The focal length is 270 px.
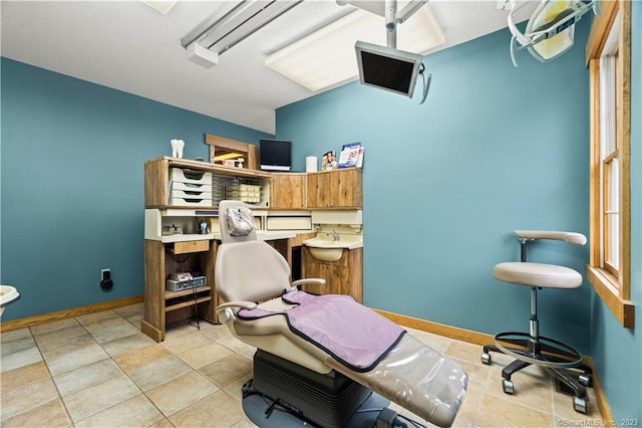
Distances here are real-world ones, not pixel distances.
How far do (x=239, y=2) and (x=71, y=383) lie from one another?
10.4 ft

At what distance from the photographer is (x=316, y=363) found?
140 cm

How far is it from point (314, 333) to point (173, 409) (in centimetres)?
115

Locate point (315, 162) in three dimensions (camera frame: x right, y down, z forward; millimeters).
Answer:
(-78, -730, 3850)

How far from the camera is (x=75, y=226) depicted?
344 centimetres

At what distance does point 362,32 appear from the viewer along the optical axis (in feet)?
8.11

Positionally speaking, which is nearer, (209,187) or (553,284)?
(553,284)

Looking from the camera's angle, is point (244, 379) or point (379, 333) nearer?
point (379, 333)

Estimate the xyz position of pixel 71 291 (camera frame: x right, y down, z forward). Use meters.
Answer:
(-3.09, 0.96, 3.38)

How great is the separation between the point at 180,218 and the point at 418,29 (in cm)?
321

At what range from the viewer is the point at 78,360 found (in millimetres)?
2352

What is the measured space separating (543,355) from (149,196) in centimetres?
396

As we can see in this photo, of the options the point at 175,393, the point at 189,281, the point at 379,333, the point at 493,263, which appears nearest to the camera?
the point at 379,333

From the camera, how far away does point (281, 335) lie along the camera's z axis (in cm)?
153

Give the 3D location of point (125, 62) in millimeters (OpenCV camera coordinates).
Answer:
(-2199, -1701, 3072)

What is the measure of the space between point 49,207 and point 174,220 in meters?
1.51

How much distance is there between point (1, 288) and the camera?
1.42 meters

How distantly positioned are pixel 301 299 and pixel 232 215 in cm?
81

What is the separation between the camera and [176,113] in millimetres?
4391

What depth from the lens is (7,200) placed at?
9.78 feet

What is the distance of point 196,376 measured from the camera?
2121 mm

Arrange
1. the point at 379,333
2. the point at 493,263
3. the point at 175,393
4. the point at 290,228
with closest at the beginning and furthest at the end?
the point at 379,333 < the point at 175,393 < the point at 493,263 < the point at 290,228

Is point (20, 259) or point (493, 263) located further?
point (20, 259)
